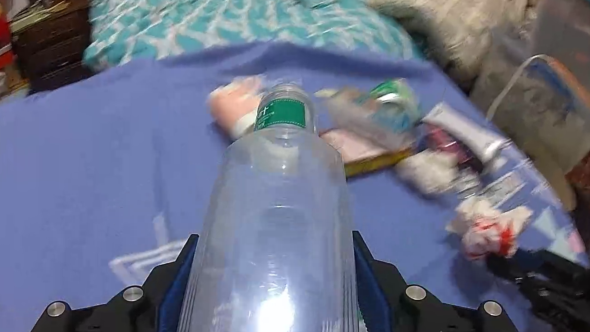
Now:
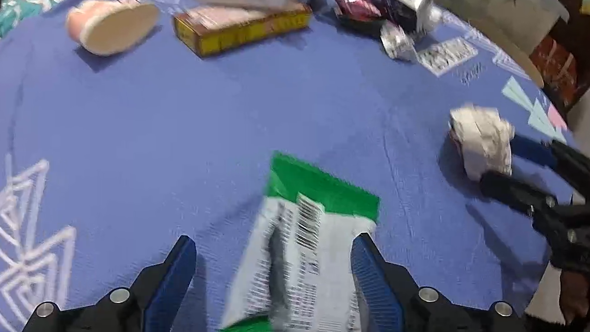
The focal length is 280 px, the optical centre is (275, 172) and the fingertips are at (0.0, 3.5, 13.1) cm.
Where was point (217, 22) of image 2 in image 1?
[353, 154]
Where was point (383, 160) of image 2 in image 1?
[446, 273]
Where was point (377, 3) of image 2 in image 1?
[459, 147]
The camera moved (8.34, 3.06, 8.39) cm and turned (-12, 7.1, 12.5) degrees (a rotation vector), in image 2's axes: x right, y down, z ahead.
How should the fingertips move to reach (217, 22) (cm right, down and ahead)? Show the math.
In image 1: (353, 154)
Lens distortion: too large to triangulate
Estimated depth ≈ 20.8 cm
Right of the camera ≈ -5.0 cm
Down from the camera ≈ -12.6 cm
From the fingertips = (right, down, depth) - fingertips = (-5.0, -12.6, 20.8) - (0.0, 3.5, 13.1) = (-5.0, -16.1, 7.7) cm
Is that point where the fingertips would close? no
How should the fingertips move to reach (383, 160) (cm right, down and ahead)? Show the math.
In image 1: (446, 273)
Lens distortion: too large to triangulate
Estimated depth ≈ 17.4 cm
Right of the camera ≈ 7.1 cm
Down from the camera ≈ -0.8 cm
From the fingertips = (right, down, depth) - fingertips = (7.1, -0.8, 17.4) - (0.0, 3.5, 13.1) = (7.1, -4.3, 4.3) cm
Is that point where the fingertips would close? no
